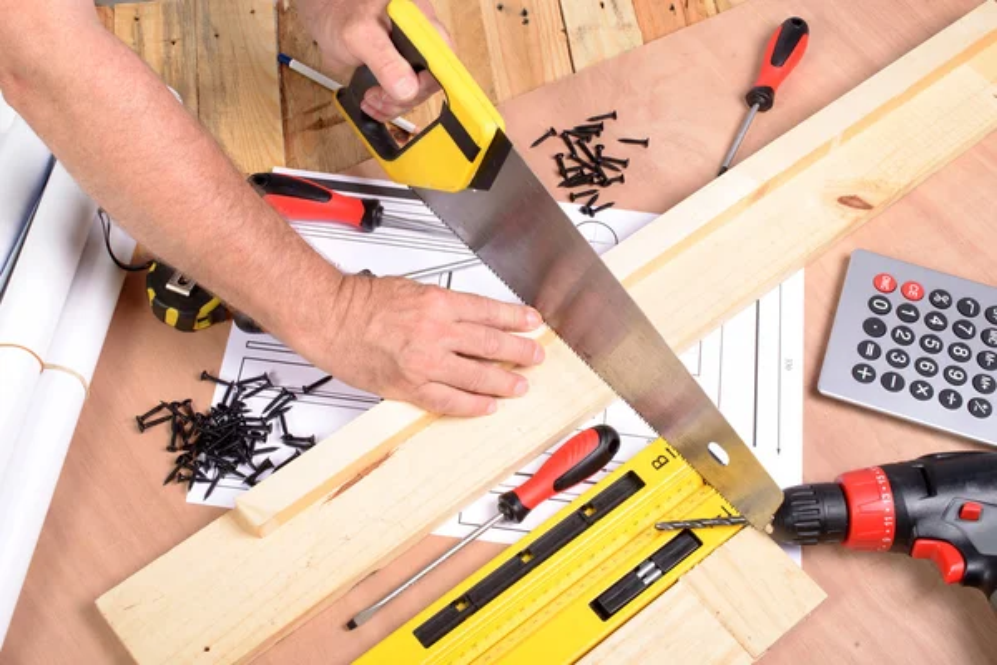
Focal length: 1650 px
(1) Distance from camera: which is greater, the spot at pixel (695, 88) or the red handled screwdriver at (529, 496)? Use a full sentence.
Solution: Out of the spot at pixel (695, 88) and the red handled screwdriver at (529, 496), the one further from the camera is the spot at pixel (695, 88).
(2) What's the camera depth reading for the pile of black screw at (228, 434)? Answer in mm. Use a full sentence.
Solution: The distance between the lens and the pile of black screw at (228, 434) is 1129 mm.
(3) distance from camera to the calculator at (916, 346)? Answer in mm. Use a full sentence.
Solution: Measured from the camera, the calculator at (916, 346) is 1156 mm away.
